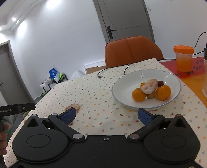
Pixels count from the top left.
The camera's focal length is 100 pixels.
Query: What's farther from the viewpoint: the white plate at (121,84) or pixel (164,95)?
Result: The white plate at (121,84).
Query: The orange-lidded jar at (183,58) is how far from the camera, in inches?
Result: 11.8 in.
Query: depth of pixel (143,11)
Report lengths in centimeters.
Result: 127.4 cm.
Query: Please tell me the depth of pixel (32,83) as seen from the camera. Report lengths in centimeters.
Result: 218.7 cm.
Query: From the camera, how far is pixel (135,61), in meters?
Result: 0.725 m.
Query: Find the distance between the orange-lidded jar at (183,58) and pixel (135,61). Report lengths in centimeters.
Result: 44.4 cm.
